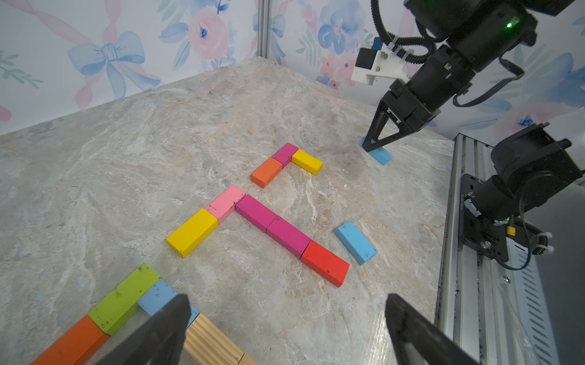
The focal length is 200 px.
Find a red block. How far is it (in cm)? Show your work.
Location: (324, 263)
Edges: (319, 274), (332, 253)
Size in the image = √((332 − 319)² + (274 − 253)²) = 25 px
True size ≈ 3.2 cm
Distance = focal length × true size / size in the image = 200 × 3.2 / 25 = 25.6 cm
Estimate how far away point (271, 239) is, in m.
0.30
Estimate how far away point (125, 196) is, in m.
0.31
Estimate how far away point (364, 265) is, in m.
0.29
